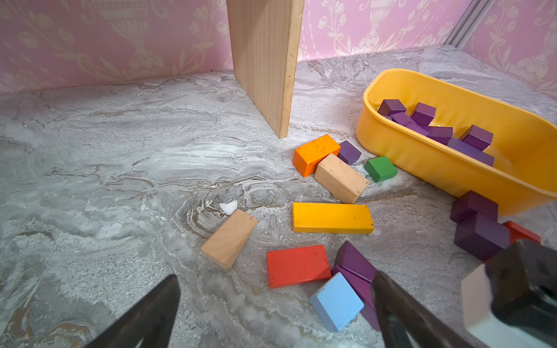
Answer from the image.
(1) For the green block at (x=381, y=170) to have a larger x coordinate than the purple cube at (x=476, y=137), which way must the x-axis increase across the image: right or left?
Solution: Left.
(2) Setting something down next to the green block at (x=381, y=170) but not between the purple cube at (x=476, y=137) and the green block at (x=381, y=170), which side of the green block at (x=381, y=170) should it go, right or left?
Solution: Left.
